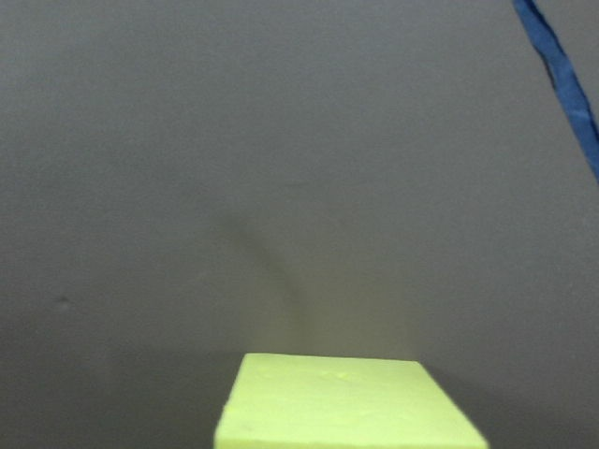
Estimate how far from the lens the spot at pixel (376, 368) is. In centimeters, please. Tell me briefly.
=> 14.7 cm or so.
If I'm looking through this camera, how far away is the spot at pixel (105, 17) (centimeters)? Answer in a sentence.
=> I'd say 15.5 cm.
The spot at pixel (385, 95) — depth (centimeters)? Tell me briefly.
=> Maybe 15.7 cm.
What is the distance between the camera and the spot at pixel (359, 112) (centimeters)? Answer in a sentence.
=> The depth is 15.7 cm.
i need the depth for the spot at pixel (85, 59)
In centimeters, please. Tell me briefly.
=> Around 15.5 cm.
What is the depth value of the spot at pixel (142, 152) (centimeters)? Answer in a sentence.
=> I'd estimate 15.5 cm.
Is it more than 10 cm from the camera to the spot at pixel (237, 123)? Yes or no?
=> yes
